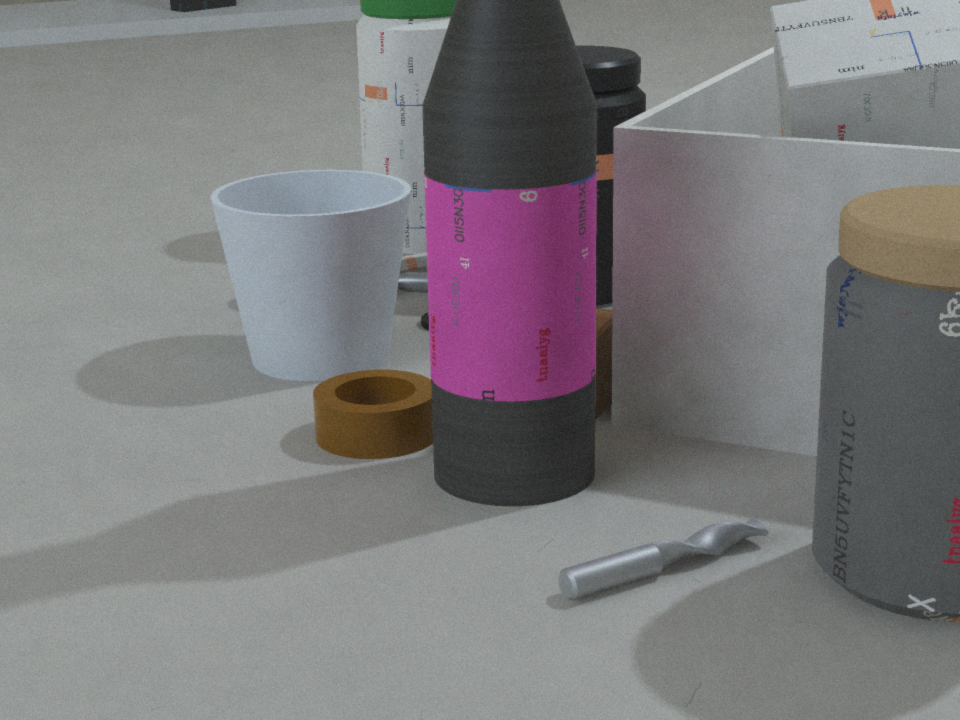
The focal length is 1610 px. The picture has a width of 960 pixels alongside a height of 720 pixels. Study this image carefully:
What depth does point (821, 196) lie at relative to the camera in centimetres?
57.9

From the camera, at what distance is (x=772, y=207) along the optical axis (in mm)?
588

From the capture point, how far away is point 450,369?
1.858 ft

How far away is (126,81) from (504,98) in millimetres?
1007

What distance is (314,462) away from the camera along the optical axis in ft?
2.02

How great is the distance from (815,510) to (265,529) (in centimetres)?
18.7

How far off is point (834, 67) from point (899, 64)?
0.02m

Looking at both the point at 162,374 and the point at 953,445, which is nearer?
the point at 953,445

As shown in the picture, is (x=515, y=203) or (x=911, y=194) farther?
(x=515, y=203)

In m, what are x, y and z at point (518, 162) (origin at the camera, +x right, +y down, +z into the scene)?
(0.013, -0.065, 0.532)

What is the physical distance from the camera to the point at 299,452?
624mm

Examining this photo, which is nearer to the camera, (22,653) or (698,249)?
(22,653)

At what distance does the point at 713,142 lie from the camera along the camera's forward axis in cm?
59.0

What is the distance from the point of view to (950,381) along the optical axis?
457mm

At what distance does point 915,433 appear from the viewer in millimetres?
466

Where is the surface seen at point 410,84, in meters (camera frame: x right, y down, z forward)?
(-0.036, -0.143, 0.840)

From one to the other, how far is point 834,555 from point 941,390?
70mm
